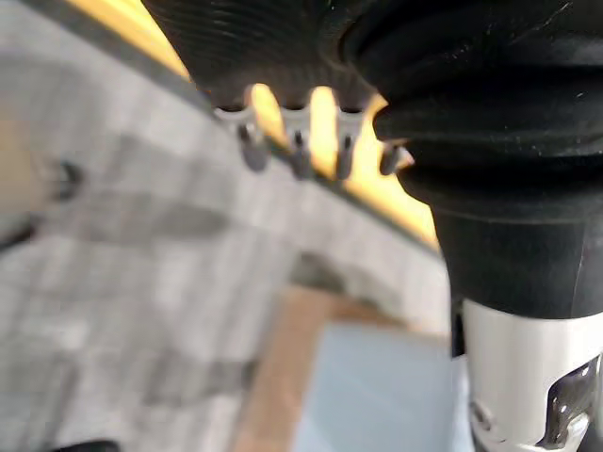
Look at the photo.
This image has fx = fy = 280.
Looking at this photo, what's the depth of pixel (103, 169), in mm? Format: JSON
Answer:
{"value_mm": 475}
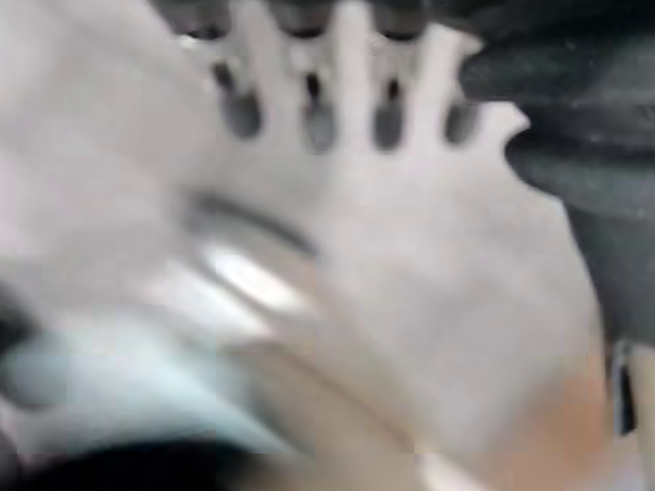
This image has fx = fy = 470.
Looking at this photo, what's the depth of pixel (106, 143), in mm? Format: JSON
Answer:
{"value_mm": 517}
